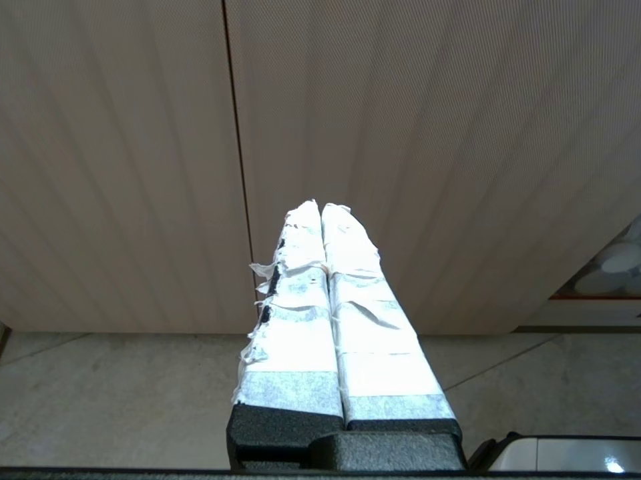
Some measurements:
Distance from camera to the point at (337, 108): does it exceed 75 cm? No
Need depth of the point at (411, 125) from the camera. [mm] The point at (411, 125) has a depth from the camera of 361 mm.
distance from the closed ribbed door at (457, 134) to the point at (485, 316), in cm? The straight-line distance between the closed ribbed door at (457, 134) and the point at (485, 316) is 40.7 cm.
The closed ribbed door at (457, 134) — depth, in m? The depth of the closed ribbed door at (457, 134) is 0.373 m.
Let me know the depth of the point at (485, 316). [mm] From the viewpoint of this photo, the point at (485, 316) is 694 mm away.
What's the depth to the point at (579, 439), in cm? Relative to the camera, the point at (579, 439) sits at a depth of 47.5 cm.
